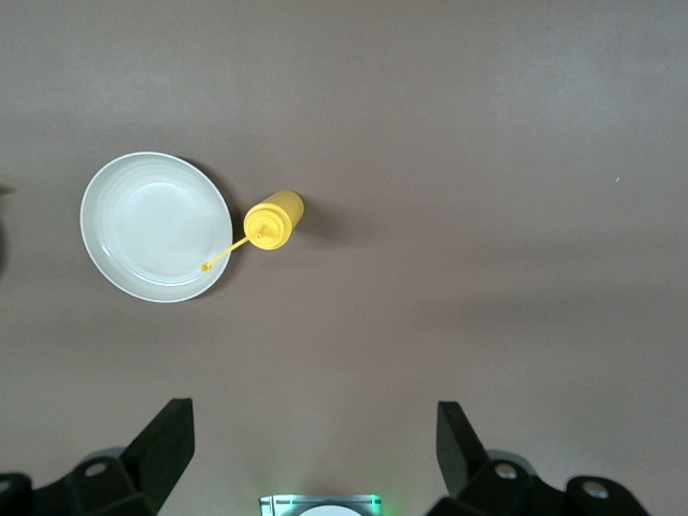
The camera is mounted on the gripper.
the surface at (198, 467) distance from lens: 66.0 cm
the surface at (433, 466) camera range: 65.1 cm
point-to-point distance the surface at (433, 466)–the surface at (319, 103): 56.3 cm
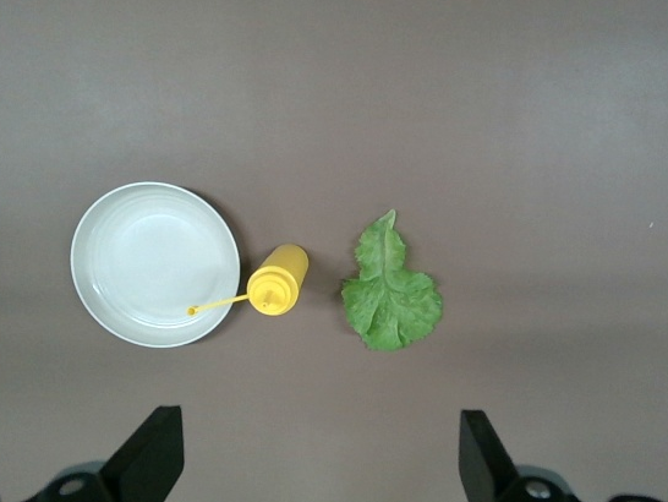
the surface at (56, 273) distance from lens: 59.8 cm
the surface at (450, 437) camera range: 61.3 cm
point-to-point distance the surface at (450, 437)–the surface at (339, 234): 30.5 cm
